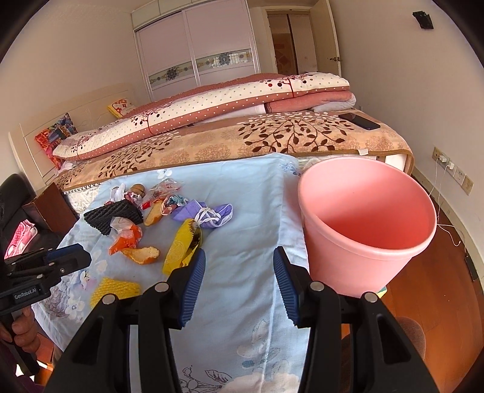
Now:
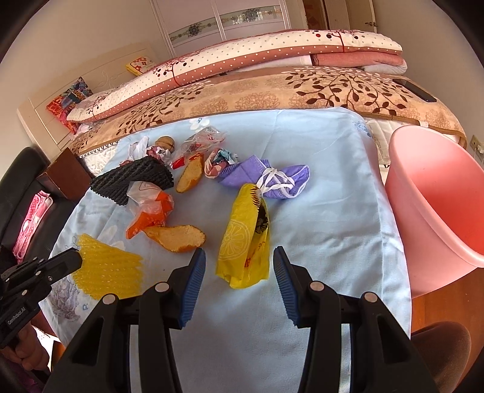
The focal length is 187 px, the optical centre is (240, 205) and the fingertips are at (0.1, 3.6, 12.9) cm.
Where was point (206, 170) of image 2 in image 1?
[161, 210]
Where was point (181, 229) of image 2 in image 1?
[145, 249]
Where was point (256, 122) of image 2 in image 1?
[205, 173]
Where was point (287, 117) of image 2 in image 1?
[229, 167]
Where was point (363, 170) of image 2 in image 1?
[275, 202]
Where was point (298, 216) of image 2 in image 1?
[222, 239]
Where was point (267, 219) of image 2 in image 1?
[199, 240]
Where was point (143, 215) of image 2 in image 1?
[121, 239]
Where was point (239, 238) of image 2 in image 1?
[177, 251]
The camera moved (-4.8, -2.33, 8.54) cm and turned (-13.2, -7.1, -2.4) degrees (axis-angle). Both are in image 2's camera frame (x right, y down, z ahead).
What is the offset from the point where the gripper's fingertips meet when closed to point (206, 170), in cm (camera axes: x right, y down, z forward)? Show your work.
Same point in image 1: (161, 210)
Lens distortion: too large to triangulate
Depth ≈ 17.1 cm
Right of the camera = (x − centre x) × depth / focal length = (206 − 240) × 17.1 / 187 = -3.1 cm
Down from the camera = (y − centre y) × depth / focal length = (170 − 205) × 17.1 / 187 = -3.2 cm
From the fingertips = (right, down, depth) − fingertips = (-3.1, -3.2, 17.1) − (0.1, 3.6, 12.9) = (-3.2, -6.8, 4.2) cm
Between the fingers? no
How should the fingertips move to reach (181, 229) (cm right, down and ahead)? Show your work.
Same point in image 1: (145, 249)
Lens distortion: too large to triangulate
Depth ≈ 17.4 cm
Right of the camera ≈ -5.8 cm
Down from the camera ≈ 2.3 cm
From the fingertips = (right, down, depth) − fingertips = (-5.8, 2.3, 17.4) − (0.1, 3.6, 12.9) = (-5.9, -1.3, 4.5) cm
Between the fingers? no
